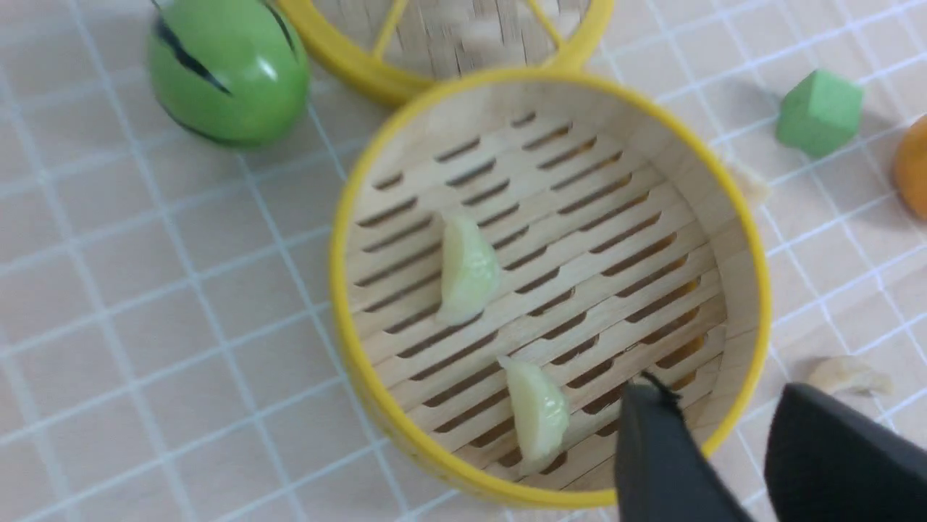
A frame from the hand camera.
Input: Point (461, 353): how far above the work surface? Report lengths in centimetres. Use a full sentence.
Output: Point (461, 353) is 2.9cm above the work surface.
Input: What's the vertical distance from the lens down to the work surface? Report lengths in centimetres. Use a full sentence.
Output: The lens's height over the work surface is 35.3cm.
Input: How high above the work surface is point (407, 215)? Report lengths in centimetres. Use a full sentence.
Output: Relative to the work surface, the height of point (407, 215) is 3.2cm.
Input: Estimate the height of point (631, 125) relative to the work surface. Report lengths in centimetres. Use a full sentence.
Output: Relative to the work surface, the height of point (631, 125) is 5.8cm.
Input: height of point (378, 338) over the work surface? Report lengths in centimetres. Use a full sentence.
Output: Point (378, 338) is 3.4cm above the work surface.
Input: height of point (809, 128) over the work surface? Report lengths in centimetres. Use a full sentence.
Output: Relative to the work surface, the height of point (809, 128) is 2.2cm.
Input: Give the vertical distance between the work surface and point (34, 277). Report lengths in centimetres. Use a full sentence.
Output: Point (34, 277) is 0.0cm above the work surface.
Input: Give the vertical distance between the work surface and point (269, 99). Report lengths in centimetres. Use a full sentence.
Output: Point (269, 99) is 7.1cm above the work surface.
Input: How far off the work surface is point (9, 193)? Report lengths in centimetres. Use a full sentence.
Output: Relative to the work surface, the height of point (9, 193) is 0.0cm.
